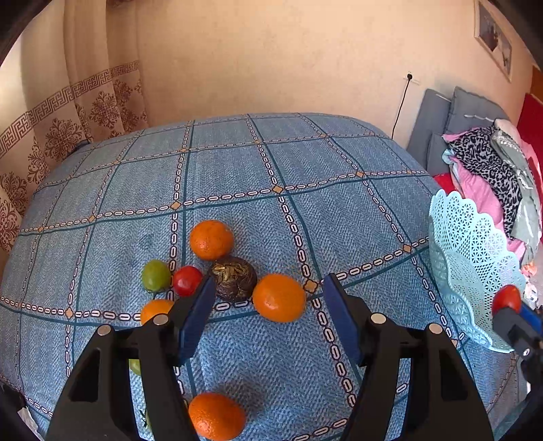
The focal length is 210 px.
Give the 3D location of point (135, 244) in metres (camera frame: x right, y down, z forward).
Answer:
(-0.145, 0.022, 0.192)

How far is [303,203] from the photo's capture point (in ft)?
0.81

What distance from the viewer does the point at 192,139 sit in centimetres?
34.2

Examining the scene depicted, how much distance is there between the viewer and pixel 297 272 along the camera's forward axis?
0.19 metres

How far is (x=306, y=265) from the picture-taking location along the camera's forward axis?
19.5 centimetres

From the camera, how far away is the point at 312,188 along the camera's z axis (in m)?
0.27

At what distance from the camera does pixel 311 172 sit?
0.29 meters

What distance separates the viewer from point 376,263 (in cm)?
19.5

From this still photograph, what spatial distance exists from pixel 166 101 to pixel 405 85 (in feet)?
4.62

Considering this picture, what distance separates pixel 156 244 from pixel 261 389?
17.0 cm

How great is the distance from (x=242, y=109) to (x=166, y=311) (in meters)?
1.06

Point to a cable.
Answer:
[400, 109]

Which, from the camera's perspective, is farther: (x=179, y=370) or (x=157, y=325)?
(x=179, y=370)

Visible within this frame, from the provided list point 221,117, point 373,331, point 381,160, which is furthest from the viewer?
point 221,117

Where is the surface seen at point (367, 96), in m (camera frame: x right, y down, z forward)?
(0.576, -0.750, 0.967)

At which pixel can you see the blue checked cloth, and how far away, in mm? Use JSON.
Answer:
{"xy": [237, 177], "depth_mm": 268}

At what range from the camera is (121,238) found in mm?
192

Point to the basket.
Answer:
[475, 264]

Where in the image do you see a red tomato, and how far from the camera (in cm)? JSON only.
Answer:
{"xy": [187, 280], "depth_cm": 15.3}

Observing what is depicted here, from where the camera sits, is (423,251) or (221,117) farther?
(221,117)

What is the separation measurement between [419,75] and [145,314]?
1.64 m

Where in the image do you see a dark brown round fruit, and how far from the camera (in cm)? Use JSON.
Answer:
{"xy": [235, 278], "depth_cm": 16.0}
